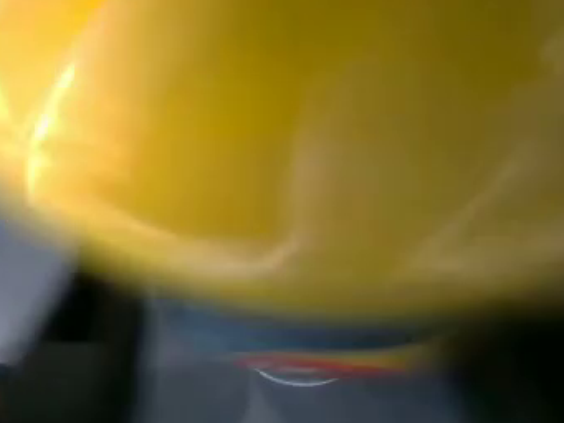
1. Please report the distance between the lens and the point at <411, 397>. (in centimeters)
Approx. 22.2cm.
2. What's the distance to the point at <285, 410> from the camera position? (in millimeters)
Approx. 218mm.
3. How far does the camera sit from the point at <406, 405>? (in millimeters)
Approx. 221mm.
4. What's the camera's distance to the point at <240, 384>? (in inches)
Approx. 8.6in.
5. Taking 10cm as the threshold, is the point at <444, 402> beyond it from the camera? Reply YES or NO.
YES.
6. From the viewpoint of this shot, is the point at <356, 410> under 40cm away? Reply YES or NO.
YES.
